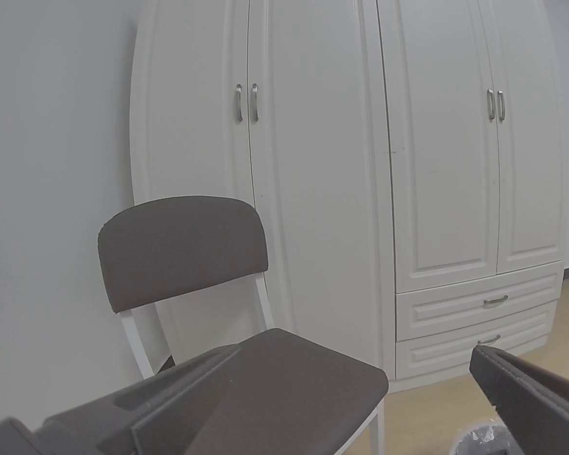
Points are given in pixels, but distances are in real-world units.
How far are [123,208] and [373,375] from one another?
1051 mm

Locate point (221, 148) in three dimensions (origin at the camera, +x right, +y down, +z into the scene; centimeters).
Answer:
(-18.5, -22.2, 72.0)

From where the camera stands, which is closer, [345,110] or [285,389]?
[285,389]

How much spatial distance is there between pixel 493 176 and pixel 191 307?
108.0cm

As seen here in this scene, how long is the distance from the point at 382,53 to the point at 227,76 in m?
0.463

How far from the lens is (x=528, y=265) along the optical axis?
0.651 m

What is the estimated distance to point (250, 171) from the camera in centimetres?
72.1

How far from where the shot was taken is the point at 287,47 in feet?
2.140

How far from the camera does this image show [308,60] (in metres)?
0.651

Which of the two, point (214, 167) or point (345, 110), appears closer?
point (345, 110)

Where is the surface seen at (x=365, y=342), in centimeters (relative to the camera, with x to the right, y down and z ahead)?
(25.6, 39.2, 76.9)

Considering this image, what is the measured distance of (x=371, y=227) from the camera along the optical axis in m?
0.706

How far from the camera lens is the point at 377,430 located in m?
0.423

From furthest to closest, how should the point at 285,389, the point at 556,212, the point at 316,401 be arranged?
the point at 556,212 > the point at 285,389 > the point at 316,401

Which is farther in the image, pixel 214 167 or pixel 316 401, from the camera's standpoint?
pixel 214 167

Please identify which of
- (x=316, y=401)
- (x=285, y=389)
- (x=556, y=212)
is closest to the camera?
(x=316, y=401)

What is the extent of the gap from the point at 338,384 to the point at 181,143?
2.428ft

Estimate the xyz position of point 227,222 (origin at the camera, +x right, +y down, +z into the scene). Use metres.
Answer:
(-0.139, -0.012, 0.620)

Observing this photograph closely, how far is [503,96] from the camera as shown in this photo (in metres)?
0.574

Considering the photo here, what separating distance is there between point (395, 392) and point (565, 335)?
96.3 cm

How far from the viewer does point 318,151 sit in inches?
27.15

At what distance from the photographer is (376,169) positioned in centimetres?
67.7

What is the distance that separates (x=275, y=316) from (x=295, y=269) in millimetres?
168
